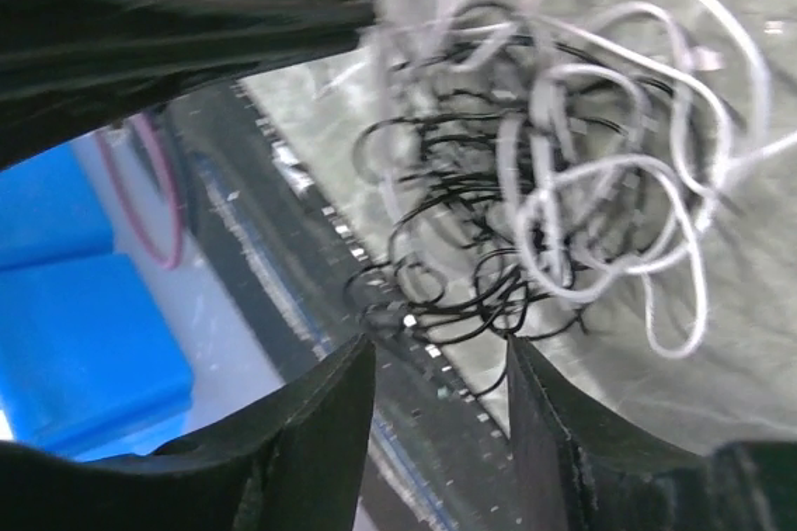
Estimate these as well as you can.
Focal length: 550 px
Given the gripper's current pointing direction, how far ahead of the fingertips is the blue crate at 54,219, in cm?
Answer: About 22.9 cm, forward only.
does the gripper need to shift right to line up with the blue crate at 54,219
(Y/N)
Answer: N.
